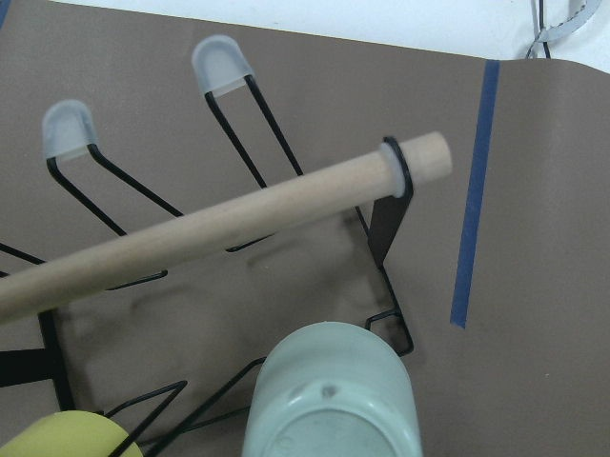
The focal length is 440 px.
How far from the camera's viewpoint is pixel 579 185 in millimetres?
303

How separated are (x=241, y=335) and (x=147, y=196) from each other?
0.125 meters

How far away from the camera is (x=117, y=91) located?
1.148ft

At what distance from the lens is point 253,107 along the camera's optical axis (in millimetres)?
337

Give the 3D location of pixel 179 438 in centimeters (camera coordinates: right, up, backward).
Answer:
(-8.2, -13.6, -29.0)

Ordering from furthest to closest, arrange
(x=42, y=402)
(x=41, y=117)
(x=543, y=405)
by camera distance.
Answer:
(x=41, y=117)
(x=42, y=402)
(x=543, y=405)

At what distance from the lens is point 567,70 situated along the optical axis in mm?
318

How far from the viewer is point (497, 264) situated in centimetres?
29.7

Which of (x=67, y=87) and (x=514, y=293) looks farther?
(x=67, y=87)

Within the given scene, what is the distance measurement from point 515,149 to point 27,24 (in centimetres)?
40.5

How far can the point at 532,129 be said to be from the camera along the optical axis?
0.314 metres

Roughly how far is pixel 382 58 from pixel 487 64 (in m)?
0.077

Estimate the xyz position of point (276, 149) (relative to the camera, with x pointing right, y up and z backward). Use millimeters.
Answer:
(-21, 60, -328)

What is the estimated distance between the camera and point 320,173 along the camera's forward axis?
0.435 feet

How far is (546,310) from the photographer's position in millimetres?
288

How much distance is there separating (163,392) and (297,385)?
0.170 metres

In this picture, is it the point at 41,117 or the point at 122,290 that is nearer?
the point at 122,290

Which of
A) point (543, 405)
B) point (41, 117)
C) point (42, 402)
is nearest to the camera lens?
point (543, 405)

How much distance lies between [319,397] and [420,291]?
0.160 metres

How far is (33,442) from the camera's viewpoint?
7.76 inches

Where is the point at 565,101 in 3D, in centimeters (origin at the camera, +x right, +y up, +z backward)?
(18.5, 9.3, -31.5)

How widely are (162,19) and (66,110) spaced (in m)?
0.235
